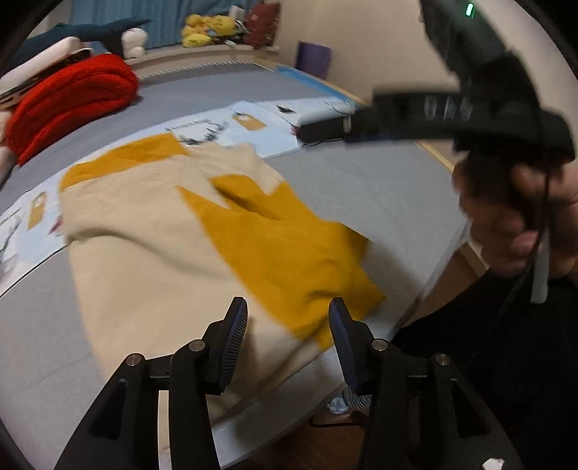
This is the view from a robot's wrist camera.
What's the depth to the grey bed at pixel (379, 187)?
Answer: 46.6 cm
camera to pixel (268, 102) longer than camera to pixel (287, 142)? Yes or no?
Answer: Yes
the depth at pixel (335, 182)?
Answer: 44.0 cm
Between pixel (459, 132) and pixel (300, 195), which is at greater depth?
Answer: Pixel (300, 195)
